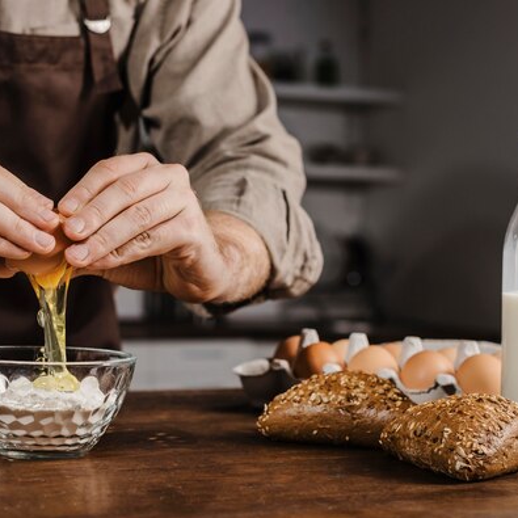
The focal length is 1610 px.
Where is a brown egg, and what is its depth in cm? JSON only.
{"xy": [424, 369], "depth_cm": 135.3}
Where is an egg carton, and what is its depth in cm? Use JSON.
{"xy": [282, 374], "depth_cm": 138.7}
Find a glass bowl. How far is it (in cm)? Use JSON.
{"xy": [39, 404], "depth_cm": 115.9}
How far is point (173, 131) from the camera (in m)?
1.680
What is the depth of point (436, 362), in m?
1.352
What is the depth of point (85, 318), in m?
1.655
